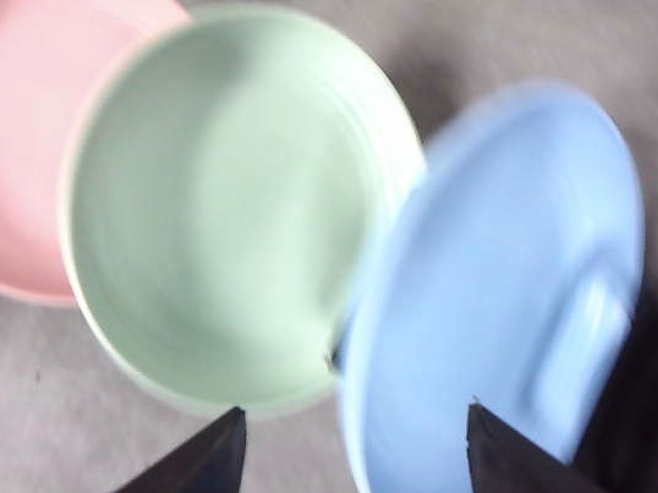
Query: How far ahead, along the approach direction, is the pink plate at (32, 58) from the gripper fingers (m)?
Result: 0.268 m
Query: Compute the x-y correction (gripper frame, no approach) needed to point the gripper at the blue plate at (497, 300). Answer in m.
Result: right by 0.068 m / down by 0.027 m
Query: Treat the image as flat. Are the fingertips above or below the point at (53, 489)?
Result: above
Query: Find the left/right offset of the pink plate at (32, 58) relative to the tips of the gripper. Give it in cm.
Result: left by 19.9 cm
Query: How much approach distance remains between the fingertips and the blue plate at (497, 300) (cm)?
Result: 14.0 cm
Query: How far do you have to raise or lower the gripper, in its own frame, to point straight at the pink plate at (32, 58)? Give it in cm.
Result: up by 8.3 cm
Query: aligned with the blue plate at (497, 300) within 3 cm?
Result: no
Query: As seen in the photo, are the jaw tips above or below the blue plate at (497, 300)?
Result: below
